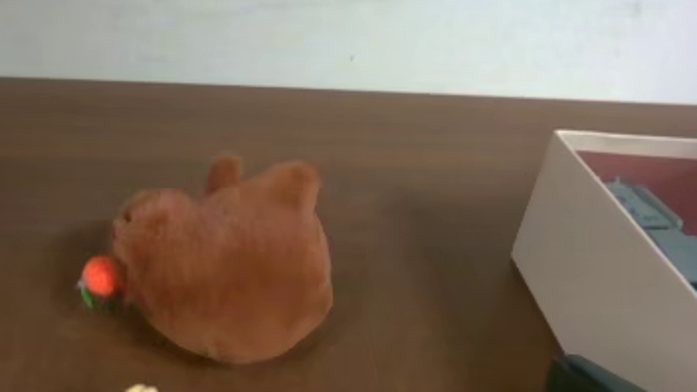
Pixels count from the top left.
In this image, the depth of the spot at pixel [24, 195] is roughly 41.2 centimeters.
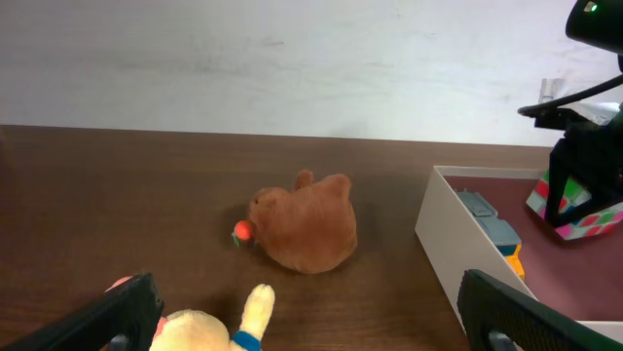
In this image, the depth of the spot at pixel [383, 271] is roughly 33.3 centimeters.
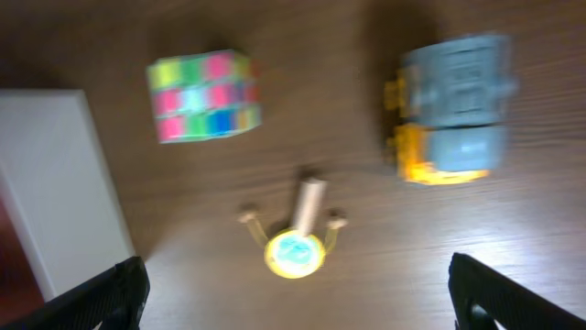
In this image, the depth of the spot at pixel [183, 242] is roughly 30.6 centimeters.
